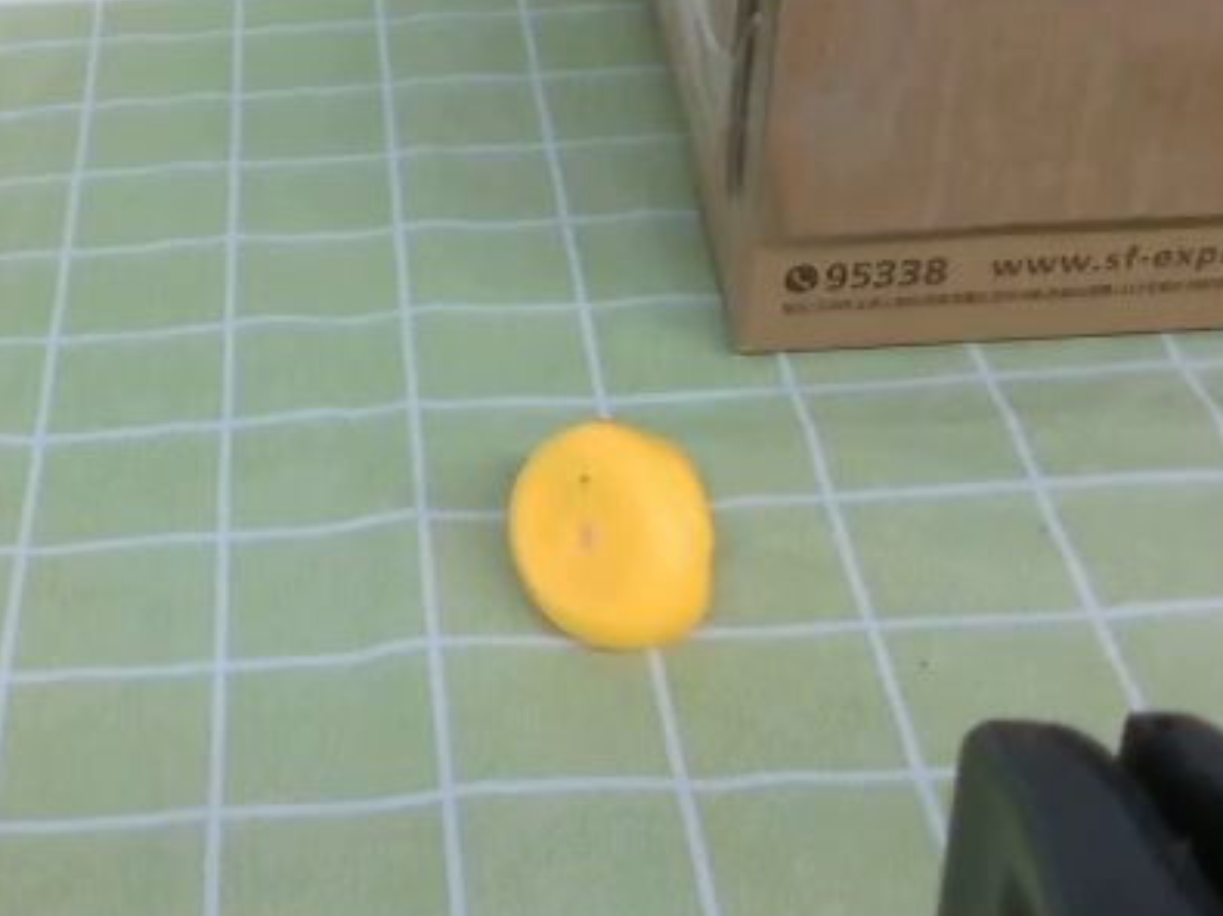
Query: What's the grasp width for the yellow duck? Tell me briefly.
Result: 1.9 inches, roughly.
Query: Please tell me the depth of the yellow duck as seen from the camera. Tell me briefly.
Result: 16.4 inches, roughly.
